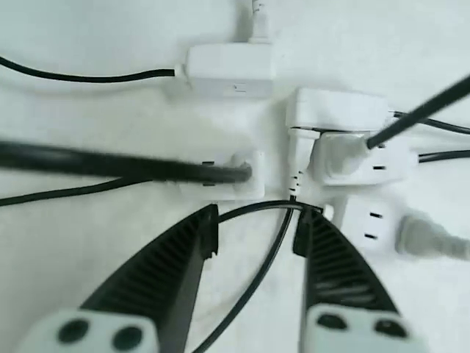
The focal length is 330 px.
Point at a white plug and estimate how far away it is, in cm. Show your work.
Pixel: (222, 69)
Edges: (190, 48), (271, 48)
Apparent size = 271 − 190 = 81 px
True size ≈ 4.4 cm
Distance = focal length × true size ÷ apparent size = 330 × 4.4 ÷ 81 = 17.9 cm
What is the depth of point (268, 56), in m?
0.182
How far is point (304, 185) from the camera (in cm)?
20.3
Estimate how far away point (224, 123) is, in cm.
20.7
